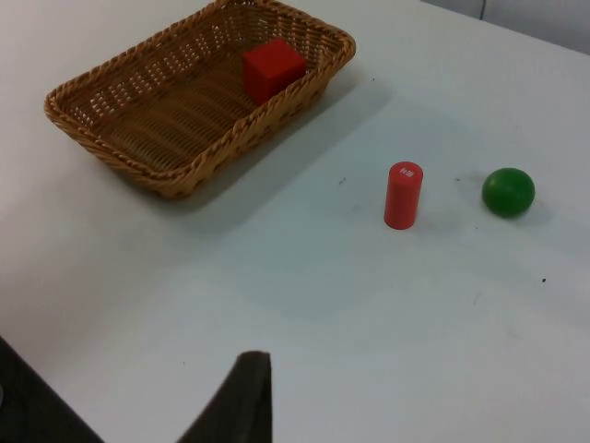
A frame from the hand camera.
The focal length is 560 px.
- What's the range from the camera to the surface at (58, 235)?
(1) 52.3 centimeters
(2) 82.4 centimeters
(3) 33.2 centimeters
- (1)
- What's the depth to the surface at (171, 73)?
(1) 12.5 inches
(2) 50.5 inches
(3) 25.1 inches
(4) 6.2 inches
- (3)
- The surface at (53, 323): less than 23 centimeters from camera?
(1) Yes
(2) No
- (2)
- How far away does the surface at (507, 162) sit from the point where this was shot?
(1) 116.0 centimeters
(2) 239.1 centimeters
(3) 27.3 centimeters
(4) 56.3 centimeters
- (4)
